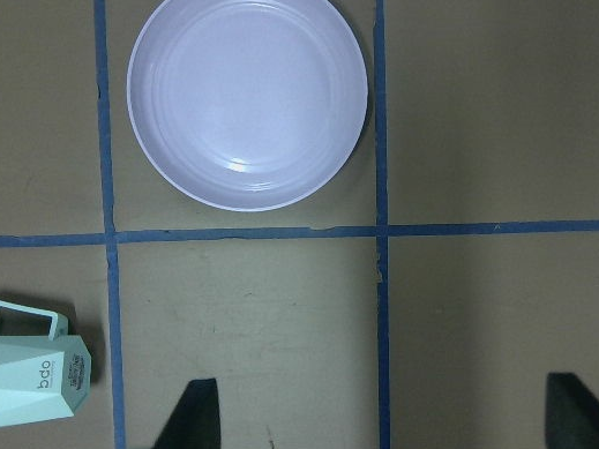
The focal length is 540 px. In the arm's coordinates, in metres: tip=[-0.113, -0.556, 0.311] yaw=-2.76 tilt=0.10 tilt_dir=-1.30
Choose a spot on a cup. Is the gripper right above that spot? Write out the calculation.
Cup: pixel (17, 384)
Where the gripper would land: (351, 254)
Gap right in the picture ≈ -0.266 m
Gap up in the picture ≈ -0.088 m
Picture right, in the arm's axes = (cos(yaw), sin(yaw)) = (cos(-2.76), sin(-2.76)) = (-0.928, -0.372)
Picture up, in the arm's axes = (-sin(yaw), cos(yaw)) = (0.372, -0.928)
Move = gap right × picture right + gap up × picture up = -0.266 × (-0.928, -0.372) + (-0.088) × (0.372, -0.928) = (0.214, 0.181) m
New position = tip + move = (-0.113, -0.556) + (0.214, 0.181) = (0.101, -0.375) m
Length of the move = √(0.214² + 0.181²) = 0.280 m
Lined up (within 0.02 m)? 0.280 ≥ 0.02, so no
